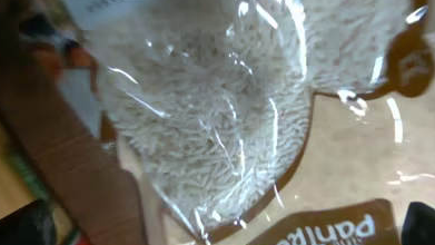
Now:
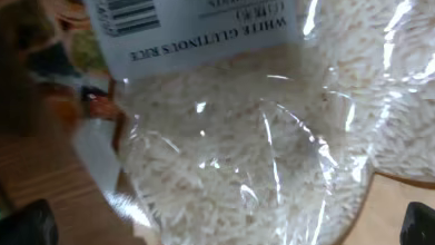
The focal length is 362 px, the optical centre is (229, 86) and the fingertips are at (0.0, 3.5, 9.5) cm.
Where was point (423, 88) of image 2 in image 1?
[337, 10]
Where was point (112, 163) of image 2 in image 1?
[93, 103]
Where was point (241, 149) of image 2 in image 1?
[191, 80]
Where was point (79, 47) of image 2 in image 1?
[54, 9]
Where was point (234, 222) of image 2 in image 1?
[197, 146]
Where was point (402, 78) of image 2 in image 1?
[316, 3]
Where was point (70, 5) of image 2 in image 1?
out of view
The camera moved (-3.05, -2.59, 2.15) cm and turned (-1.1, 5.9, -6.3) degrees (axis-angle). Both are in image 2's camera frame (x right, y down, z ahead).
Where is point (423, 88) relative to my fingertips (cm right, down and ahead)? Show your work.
In image 1: (337, 10)
Lens distortion: small
With the camera's turn undone = (337, 10) rotated by (1.1, -5.9, 6.3) degrees = (306, 15)
Disparity in x = 306 − 423 = -117 px
Pixels from centre = 306 − 229 = 77 px
Depth = (focal length × move right − pixels from centre × move ahead) ÷ disparity = (362 × (-3.05) − 77 × 2.15) ÷ (-117) = (-1104.1 − 165.55) ÷ (-117) = -1269.65 ÷ (-117) = 10.9 cm
Right of the camera = (x − centre x) × depth ÷ focal length = (423 − 229) × 10.9 ÷ 362 = 5.8 cm
Down from the camera = (y − centre y) × depth ÷ focal length = (88 − 86) × 10.9 ÷ 362 = 0.1 cm
Offset = (right, down, depth) − fingertips = (5.8, 0.1, 10.9) − (0.0, 3.5, 9.5) = (5.8, -3.4, 1.4) cm
Between the fingers? no
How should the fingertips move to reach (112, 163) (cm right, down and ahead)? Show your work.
In image 1: (93, 103)
Lens distortion: small
With the camera's turn undone = (93, 103) rotated by (1.1, -5.9, 6.3) degrees = (48, 79)
Disparity in y = 79 − 163 = -84 px
Pixels from centre = 79 − 86 = -7 px
Depth = (focal length × move down − pixels from centre × move ahead) ÷ disparity = (362 × (-2.59) − (-7) × 2.15) ÷ (-84) = (-937.58 − (-15.05)) ÷ (-84) = -922.53 ÷ (-84) = 11.0 cm
Right of the camera = (x − centre x) × depth ÷ focal length = (112 − 229) × 11.0 ÷ 362 = -3.6 cm
Down from the camera = (y − centre y) × depth ÷ focal length = (163 − 86) × 11.0 ÷ 362 = 2.3 cm
Offset = (right, down, depth) − fingertips = (-3.6, 2.3, 11.0) − (0.0, 3.5, 9.5) = (-3.6, -1.2, 1.5) cm
Between the fingers? no
